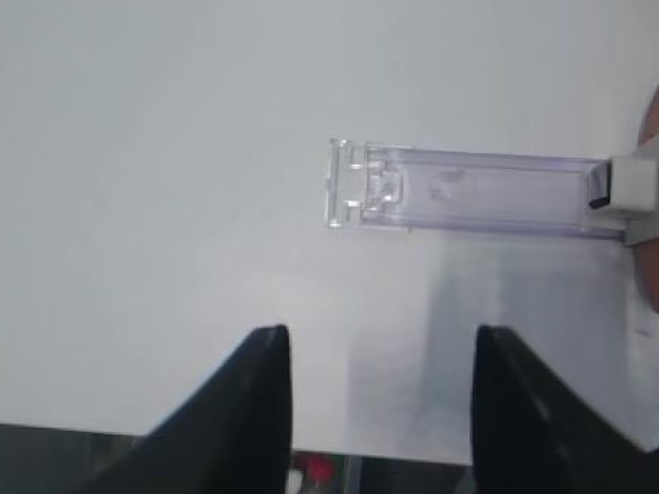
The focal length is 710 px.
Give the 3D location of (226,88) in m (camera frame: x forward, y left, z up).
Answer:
(0.317, 0.046, 0.071)

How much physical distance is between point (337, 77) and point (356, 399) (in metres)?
0.140

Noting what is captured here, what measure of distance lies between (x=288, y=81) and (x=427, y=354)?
134 millimetres

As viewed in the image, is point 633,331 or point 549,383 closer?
point 549,383

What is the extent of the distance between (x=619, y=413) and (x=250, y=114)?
20.2 centimetres

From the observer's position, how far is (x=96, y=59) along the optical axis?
1.066 ft

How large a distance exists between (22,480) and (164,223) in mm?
126

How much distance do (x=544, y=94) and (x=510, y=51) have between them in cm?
2.4

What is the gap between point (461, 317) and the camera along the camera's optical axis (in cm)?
30.0

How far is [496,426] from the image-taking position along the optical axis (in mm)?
101

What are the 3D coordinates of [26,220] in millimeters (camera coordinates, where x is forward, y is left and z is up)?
(324, 133, 12)

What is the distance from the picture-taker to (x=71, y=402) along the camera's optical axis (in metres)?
0.318

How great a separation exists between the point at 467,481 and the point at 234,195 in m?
0.156

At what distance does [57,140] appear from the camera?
12.76 inches

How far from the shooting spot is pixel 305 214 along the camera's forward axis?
1.016 ft

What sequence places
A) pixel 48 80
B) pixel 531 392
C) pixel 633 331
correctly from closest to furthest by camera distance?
1. pixel 531 392
2. pixel 633 331
3. pixel 48 80

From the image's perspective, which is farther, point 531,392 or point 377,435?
point 377,435

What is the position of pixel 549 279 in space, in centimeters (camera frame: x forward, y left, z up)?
(29.6, -9.3, -1.4)

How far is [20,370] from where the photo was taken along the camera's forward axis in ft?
1.053

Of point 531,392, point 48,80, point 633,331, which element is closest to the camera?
point 531,392

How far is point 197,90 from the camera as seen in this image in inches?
12.55

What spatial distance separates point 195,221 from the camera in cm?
31.5
